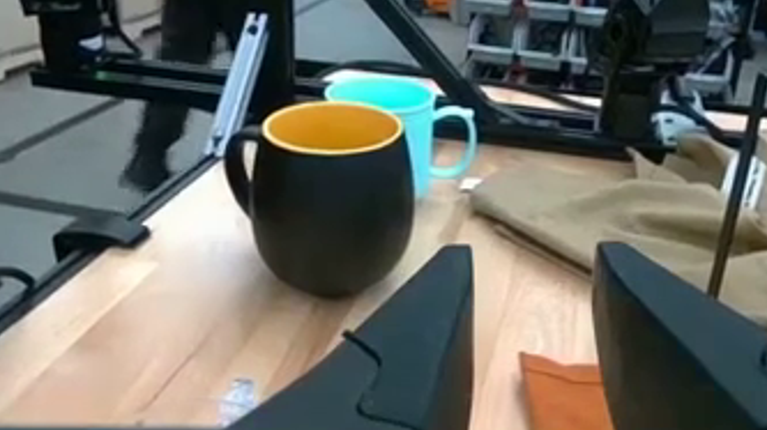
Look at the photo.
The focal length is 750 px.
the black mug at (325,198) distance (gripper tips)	33.6 centimetres
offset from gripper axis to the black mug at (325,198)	8.9 centimetres left, 12.7 centimetres down
